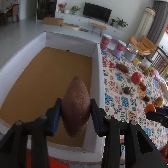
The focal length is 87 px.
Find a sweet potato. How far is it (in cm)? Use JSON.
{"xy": [76, 106], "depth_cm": 8.0}
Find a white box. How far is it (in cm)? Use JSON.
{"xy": [70, 39], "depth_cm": 42.5}
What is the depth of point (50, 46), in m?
0.467
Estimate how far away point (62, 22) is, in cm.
241.2
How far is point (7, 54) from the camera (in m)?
1.253
